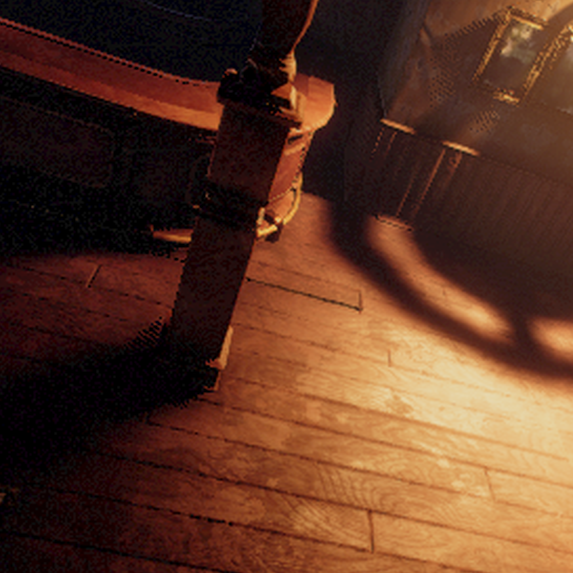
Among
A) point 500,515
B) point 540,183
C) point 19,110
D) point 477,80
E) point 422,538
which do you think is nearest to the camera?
point 422,538

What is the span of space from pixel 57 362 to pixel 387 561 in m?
1.99

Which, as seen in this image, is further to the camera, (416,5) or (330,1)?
(330,1)

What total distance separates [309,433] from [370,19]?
175 inches

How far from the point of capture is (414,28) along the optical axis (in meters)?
5.56

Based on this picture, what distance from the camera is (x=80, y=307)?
406cm

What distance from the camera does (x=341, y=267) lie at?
17.3 feet

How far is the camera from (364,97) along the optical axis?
6.86 meters

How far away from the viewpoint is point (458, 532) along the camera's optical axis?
345 cm

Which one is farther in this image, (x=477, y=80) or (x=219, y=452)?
(x=477, y=80)

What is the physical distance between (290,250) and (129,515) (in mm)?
2689

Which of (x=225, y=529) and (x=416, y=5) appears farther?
(x=416, y=5)

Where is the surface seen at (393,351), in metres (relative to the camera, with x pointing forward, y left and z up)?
(4.59, -0.76, -0.46)

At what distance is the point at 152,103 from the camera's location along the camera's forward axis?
13.9 feet

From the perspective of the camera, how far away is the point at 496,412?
4.36 metres

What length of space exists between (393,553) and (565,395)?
87.4 inches

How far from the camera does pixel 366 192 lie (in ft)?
20.0

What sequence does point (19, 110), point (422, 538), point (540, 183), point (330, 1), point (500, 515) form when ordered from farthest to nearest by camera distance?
point (330, 1) > point (540, 183) > point (19, 110) > point (500, 515) > point (422, 538)

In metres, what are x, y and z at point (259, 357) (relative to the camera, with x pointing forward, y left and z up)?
(4.14, 0.15, -0.45)

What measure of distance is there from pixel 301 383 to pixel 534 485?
1543 millimetres

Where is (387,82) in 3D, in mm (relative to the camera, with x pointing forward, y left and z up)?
(6087, -934, 1822)

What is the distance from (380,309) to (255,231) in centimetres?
197

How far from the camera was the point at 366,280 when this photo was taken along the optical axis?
524 centimetres
